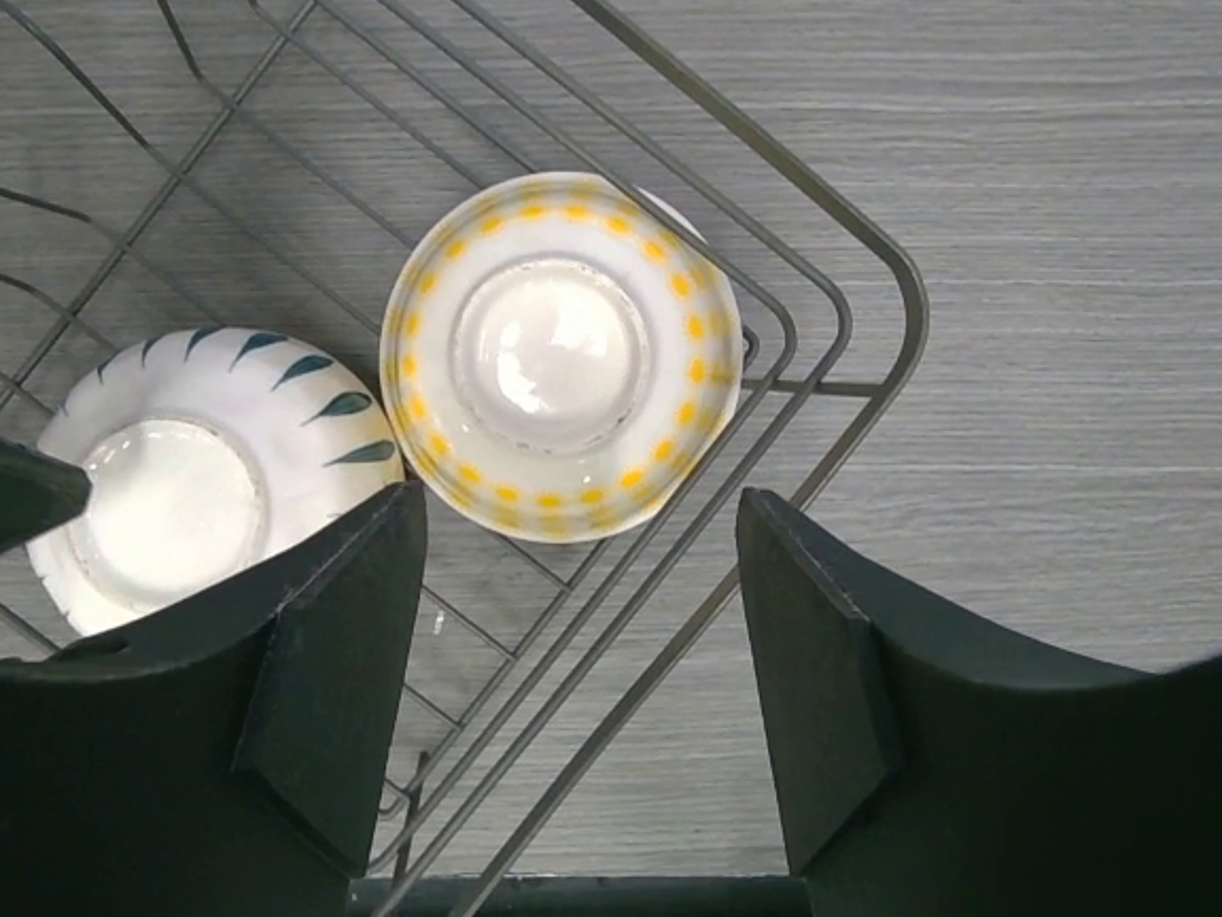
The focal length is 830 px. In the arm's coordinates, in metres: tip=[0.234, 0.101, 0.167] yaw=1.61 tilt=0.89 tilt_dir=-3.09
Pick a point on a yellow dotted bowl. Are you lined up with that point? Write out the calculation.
Yellow dotted bowl: pixel (559, 355)
Spot straight below the gripper: (587, 474)
Error right in the picture ≈ -0.008 m
Error up in the picture ≈ 0.033 m
Picture right, in the arm's axes = (cos(yaw), sin(yaw)) = (cos(1.61), sin(1.61)) = (-0.039, 0.999)
Picture up, in the arm's axes = (-sin(yaw), cos(yaw)) = (-0.999, -0.039)
Move = error right × picture right + error up × picture up = -0.008 × (-0.039, 0.999) + 0.033 × (-0.999, -0.039) = (-0.033, -0.009) m
New position = tip + move = (0.234, 0.101) + (-0.033, -0.009) = (0.201, 0.092) m
Length of the move = √((-0.033)² + (-0.009)²) = 0.034 m
Lined up (within 0.02 m)? 0.034 ≥ 0.02, so no
